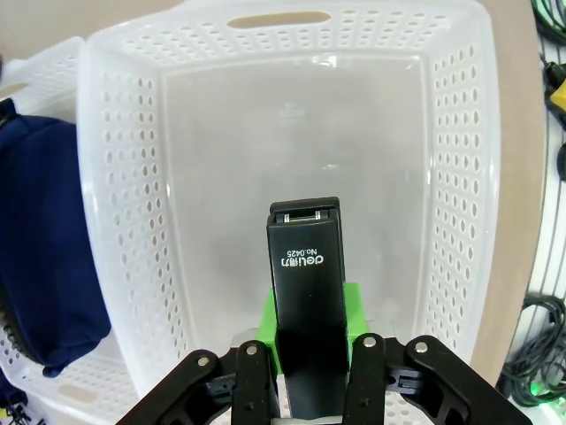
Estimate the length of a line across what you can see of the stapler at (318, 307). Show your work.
Physical size ~ 2.7 cm
Endpoints: (274, 311), (345, 306)
Apparent size = sqrt((345 - 274)**2 + (311 - 306)**2) = 71 px
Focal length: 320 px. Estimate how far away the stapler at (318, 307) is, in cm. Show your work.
Distance from the camera = focal length * physical size / apparent size = 320 * 2.7 / 71 = 12.2 cm
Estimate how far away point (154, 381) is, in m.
0.197
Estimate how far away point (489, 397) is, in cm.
6.8
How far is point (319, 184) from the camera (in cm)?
21.4
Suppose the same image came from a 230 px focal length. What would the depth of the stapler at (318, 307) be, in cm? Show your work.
Distance from the camera = focal length * physical size / apparent size = 230 * 2.7 / 71 = 8.7 cm
